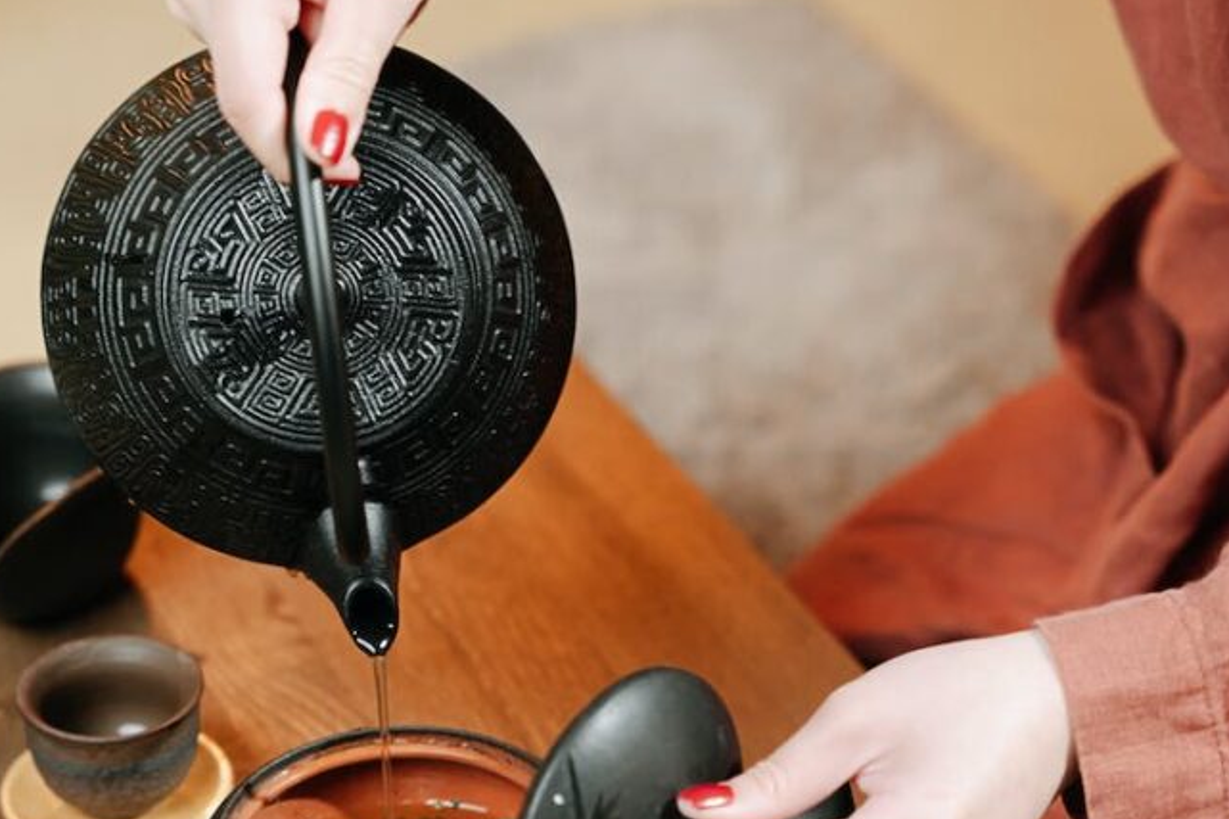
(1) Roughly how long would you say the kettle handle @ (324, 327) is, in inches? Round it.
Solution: It's about 6 in long.
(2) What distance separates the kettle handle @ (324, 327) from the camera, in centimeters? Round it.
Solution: Somewhere near 106 cm.
